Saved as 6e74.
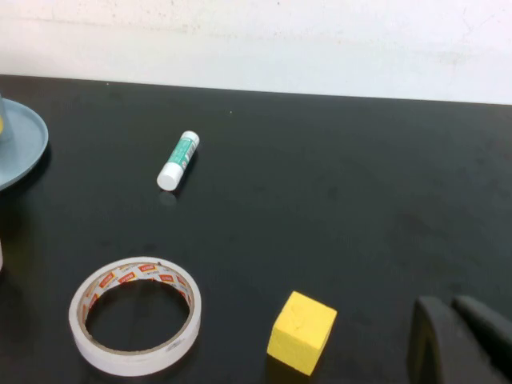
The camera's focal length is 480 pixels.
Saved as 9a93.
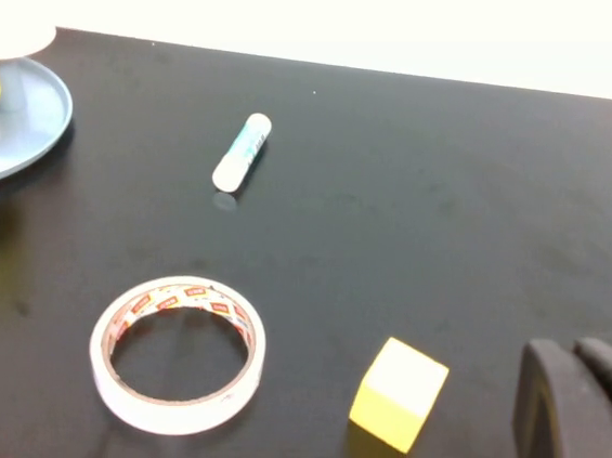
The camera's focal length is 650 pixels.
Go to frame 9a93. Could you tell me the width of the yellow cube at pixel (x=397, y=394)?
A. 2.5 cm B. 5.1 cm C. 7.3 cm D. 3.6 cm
D
